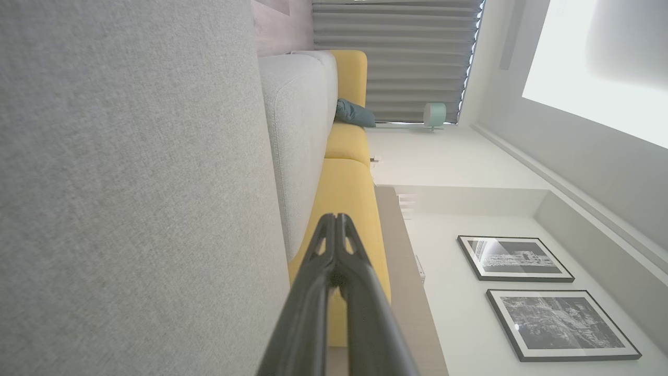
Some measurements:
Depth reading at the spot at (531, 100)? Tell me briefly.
I'd say 2.65 metres.

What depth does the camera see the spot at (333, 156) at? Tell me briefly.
That's 1.84 metres.

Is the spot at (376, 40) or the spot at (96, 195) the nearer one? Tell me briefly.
The spot at (96, 195), by the look of it.

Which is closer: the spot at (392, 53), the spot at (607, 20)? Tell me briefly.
It's the spot at (607, 20).

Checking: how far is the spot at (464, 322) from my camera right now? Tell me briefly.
Approximately 1.35 metres.

